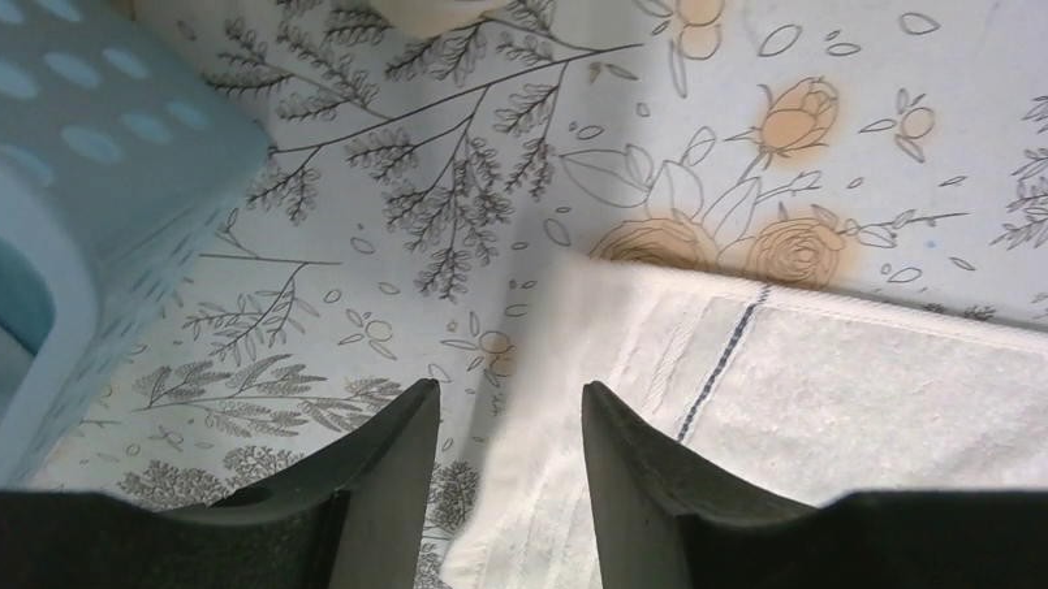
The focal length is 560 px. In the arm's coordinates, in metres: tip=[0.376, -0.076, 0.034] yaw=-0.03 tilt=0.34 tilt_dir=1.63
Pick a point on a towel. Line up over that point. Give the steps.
Towel: pixel (836, 395)
Going straight down, the gripper lands at: (514, 330)
Offset right in the picture ≈ 0.107 m
Offset up in the picture ≈ -0.023 m
Picture right, in the arm's axes = (cos(yaw), sin(yaw)) = (cos(-0.03), sin(-0.03)) = (1.000, -0.030)
Picture up, in the arm's axes = (-sin(yaw), cos(yaw)) = (0.030, 1.000)
Move = offset right * picture right + offset up * picture up = 0.107 * (1.000, -0.030) + (-0.023) * (0.030, 1.000) = (0.106, -0.026) m
Target = tip + move = (0.376, -0.076) + (0.106, -0.026) = (0.482, -0.102) m
Distance to move = sqrt(0.106^2 + (-0.026)^2) = 0.109 m
Lined up already (within 0.02 m)? 0.109 >= 0.02, so no
